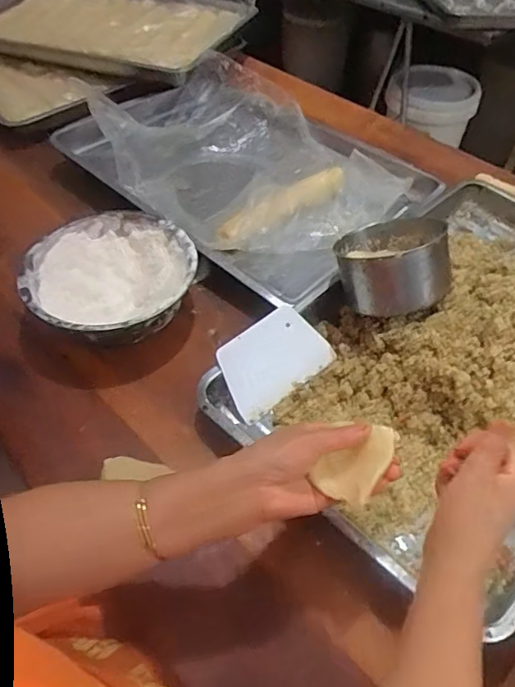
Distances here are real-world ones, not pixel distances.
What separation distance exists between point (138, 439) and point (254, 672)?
27.0 centimetres

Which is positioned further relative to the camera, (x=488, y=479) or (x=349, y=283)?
(x=349, y=283)

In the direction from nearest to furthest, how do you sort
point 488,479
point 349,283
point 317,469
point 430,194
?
1. point 488,479
2. point 317,469
3. point 349,283
4. point 430,194

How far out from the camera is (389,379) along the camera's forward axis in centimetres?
63.9

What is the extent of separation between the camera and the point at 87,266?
751 millimetres

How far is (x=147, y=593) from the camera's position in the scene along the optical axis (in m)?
0.516

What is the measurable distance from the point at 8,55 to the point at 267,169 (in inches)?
23.72

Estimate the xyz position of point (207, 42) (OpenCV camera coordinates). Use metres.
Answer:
(-0.114, -0.691, 1.234)

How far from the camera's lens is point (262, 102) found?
3.286ft

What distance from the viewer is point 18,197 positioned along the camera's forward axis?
91.8cm

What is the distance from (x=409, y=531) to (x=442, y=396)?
0.492ft

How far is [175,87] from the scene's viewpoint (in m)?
1.082

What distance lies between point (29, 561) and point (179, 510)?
0.120 m

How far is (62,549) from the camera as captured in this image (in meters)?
0.421

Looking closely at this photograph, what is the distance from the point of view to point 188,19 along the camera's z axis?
3.949 feet

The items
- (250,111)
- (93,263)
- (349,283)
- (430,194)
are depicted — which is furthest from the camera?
(250,111)

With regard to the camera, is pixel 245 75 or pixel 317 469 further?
pixel 245 75

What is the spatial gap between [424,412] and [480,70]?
5.085 ft

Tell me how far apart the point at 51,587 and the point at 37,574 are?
0.015 metres

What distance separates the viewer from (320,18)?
82.52 inches

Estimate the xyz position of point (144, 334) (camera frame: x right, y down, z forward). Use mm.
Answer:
(-148, -11, 707)

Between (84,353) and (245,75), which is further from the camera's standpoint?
(245,75)

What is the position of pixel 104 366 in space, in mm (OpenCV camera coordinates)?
(-194, 29, 684)
